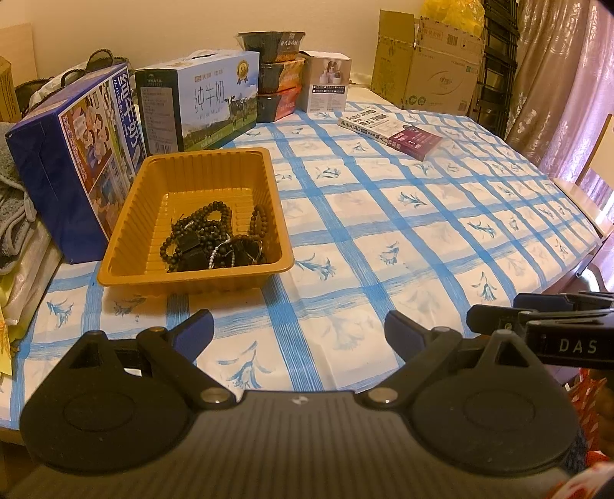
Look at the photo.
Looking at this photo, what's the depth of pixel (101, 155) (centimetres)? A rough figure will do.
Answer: ~32 centimetres
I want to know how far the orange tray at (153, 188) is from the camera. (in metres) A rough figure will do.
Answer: ~0.42 metres
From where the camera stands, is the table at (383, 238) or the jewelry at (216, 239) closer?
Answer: The jewelry
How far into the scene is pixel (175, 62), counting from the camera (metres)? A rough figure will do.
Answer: ~0.44 metres
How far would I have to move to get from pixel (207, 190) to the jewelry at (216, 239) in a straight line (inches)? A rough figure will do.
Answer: ~6 inches
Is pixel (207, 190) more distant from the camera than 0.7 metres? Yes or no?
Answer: No
